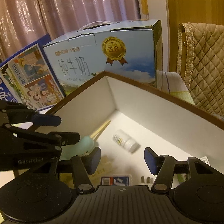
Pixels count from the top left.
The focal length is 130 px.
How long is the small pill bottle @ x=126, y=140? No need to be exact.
0.06 metres

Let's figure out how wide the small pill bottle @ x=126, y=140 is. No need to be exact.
0.03 metres

